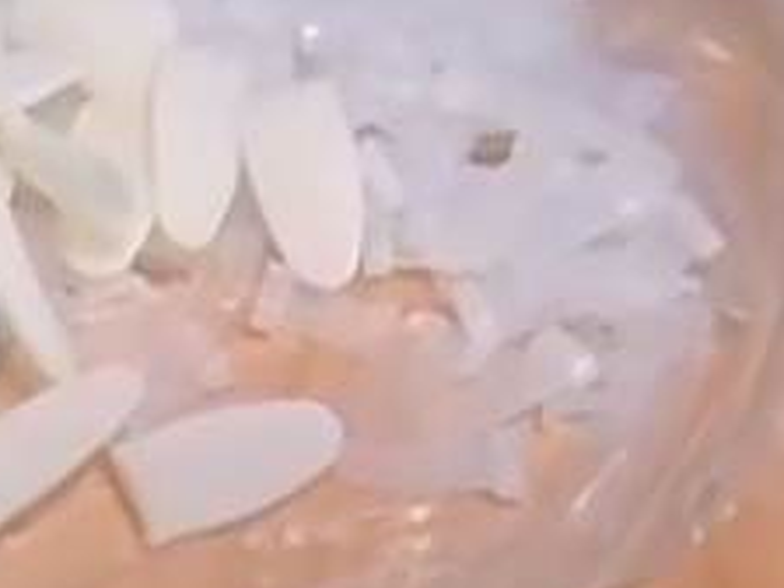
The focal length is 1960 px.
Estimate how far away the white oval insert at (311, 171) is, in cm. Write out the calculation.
Edges: (283, 85), (341, 288)
Real size ~ 4.7 cm
Size in the image = sqrt((341 - 283)**2 + (288 - 85)**2) = 211 px
Distance = focal length * real size / size in the image = 1960 * 4.7 / 211 = 43.7 cm
